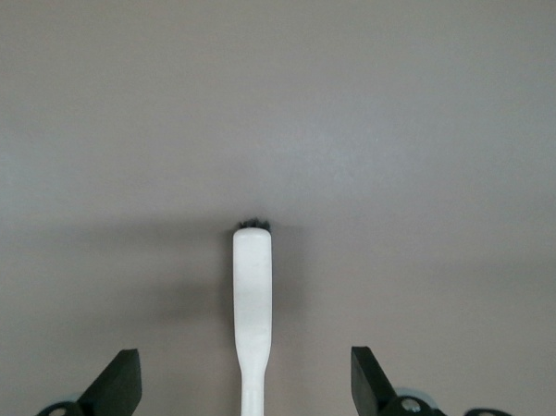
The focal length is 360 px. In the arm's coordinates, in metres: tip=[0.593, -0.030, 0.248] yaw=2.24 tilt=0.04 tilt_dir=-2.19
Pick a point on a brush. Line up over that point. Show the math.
Brush: pixel (252, 239)
Where the gripper would land: (259, 265)
Gap right in the picture ≈ -0.007 m
Gap up in the picture ≈ 0.027 m
Picture right, in the arm's axes = (cos(yaw), sin(yaw)) = (cos(2.24), sin(2.24)) = (-0.620, 0.784)
Picture up, in the arm's axes = (-sin(yaw), cos(yaw)) = (-0.784, -0.620)
Move = gap right · picture right + gap up · picture up = -0.007 · (-0.620, 0.784) + 0.027 · (-0.784, -0.620) = (-0.017, -0.022) m
New position = tip + move = (0.593, -0.030) + (-0.017, -0.022) = (0.576, -0.052) m
Length of the move = √((-0.017)² + (-0.022)²) = 0.028 m
Lined up already (within 0.02 m)? 0.028 ≥ 0.02, so no
